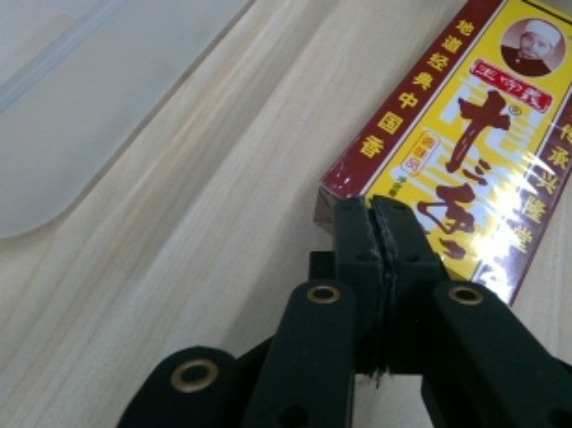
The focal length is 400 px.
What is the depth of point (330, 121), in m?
0.147
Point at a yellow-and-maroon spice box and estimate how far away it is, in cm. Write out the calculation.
Position in the image: (466, 146)
Endpoints: (392, 95), (569, 174)
Span in pixels = sqrt((569 - 392)**2 + (174 - 95)**2) = 194 px
Actual span ~ 5.7 cm
Distance from the camera = focal length * actual span / span in pixels = 400 * 5.7 / 194 = 11.8 cm
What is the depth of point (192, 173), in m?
0.132
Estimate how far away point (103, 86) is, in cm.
11.8
